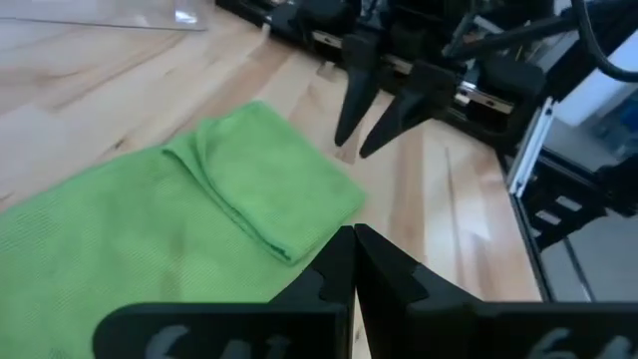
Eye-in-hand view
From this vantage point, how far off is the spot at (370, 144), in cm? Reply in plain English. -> Along the camera's viewing axis, the spot at (370, 144) is 23 cm out.
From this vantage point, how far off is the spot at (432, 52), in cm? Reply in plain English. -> Along the camera's viewing axis, the spot at (432, 52) is 23 cm out.
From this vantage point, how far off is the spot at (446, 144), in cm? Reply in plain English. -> Along the camera's viewing axis, the spot at (446, 144) is 48 cm out.
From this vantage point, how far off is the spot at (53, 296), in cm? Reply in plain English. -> Along the camera's viewing axis, the spot at (53, 296) is 17 cm out.
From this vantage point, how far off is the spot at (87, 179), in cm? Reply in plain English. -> Along the camera's viewing axis, the spot at (87, 179) is 22 cm out.
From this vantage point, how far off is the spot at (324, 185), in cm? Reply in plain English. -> Along the camera's viewing axis, the spot at (324, 185) is 31 cm out.
